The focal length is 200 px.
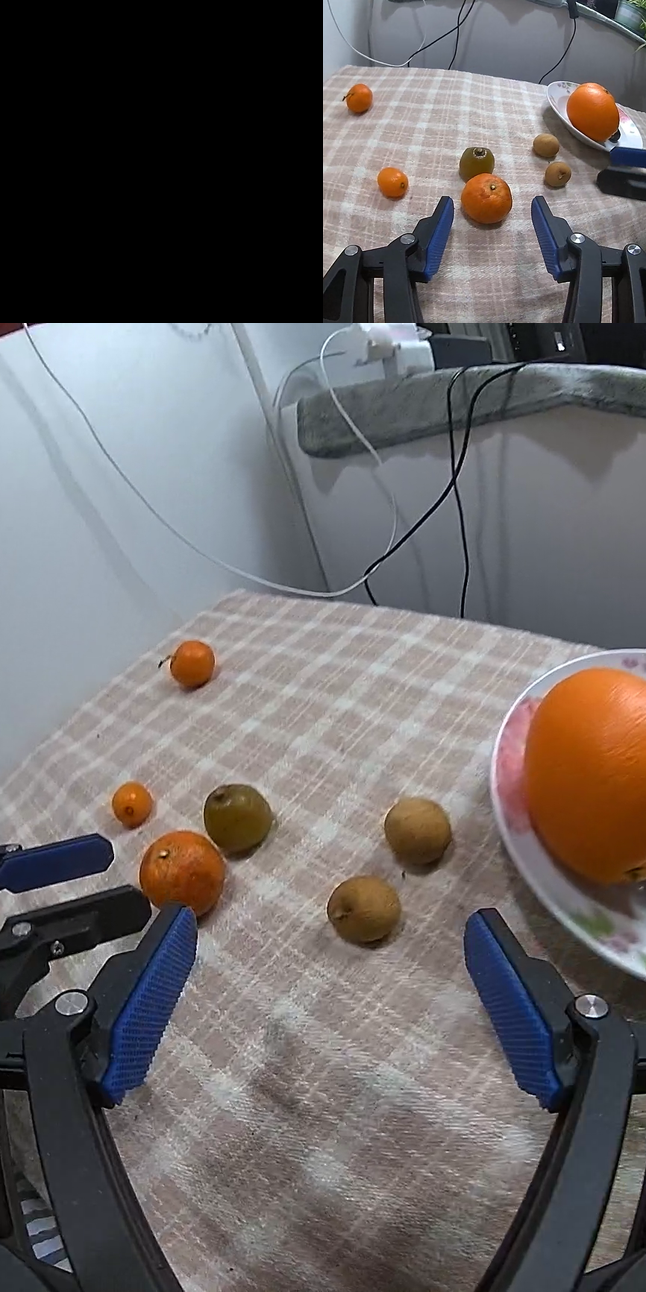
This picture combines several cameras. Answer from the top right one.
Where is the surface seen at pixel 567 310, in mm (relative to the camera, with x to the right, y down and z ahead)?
(26, 49, 46)

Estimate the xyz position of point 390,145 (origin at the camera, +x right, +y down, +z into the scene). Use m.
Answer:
(-0.099, -0.016, 0.192)

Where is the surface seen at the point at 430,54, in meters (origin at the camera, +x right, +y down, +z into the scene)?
(-0.141, -0.272, 0.439)

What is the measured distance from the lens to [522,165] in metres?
0.208

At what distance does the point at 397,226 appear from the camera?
139 mm

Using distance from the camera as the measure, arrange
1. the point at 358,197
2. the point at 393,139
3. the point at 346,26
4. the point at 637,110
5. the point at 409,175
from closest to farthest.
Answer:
the point at 358,197, the point at 409,175, the point at 393,139, the point at 346,26, the point at 637,110

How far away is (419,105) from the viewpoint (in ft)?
0.796

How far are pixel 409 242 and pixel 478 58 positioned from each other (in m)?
0.485

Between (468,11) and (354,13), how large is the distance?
0.855 feet

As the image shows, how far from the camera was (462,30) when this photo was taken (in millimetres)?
399

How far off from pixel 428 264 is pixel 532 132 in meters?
0.213

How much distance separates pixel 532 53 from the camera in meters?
0.451

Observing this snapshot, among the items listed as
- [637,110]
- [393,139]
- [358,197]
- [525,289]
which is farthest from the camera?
[637,110]

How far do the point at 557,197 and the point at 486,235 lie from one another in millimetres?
82

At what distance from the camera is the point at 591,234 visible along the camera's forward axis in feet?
0.529

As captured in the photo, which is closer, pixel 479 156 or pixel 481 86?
pixel 479 156

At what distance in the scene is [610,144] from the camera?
26.2cm

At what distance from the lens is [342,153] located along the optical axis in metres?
0.170

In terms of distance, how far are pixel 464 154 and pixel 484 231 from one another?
68 mm

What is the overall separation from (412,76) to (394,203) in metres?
0.225

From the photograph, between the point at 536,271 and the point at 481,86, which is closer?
the point at 536,271

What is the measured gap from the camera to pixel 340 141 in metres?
0.180
